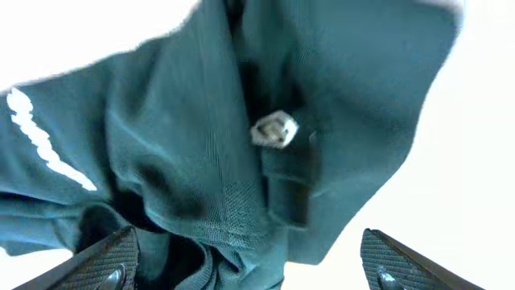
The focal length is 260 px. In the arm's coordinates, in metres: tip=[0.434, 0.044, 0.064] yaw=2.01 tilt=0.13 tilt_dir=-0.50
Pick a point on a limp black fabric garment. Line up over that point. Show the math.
Limp black fabric garment: pixel (242, 217)
Spot straight below the gripper: (259, 207)
Gap right in the picture ≈ -0.007 m
Gap up in the picture ≈ -0.006 m
Picture right, in the arm's axes = (cos(yaw), sin(yaw)) = (cos(2.01), sin(2.01)) = (-0.425, 0.905)
Picture up, in the arm's axes = (-sin(yaw), cos(yaw)) = (-0.905, -0.425)
Move = gap right · picture right + gap up · picture up = -0.007 · (-0.425, 0.905) + (-0.006) · (-0.905, -0.425) = (0.008, -0.004) m
Target = tip + move = (0.434, 0.044) + (0.008, -0.004) = (0.442, 0.040) m
Length of the move = √(0.008² + (-0.004)²) = 0.009 m
Already lined up (within 0.02 m)? 0.009 < 0.02, so yes
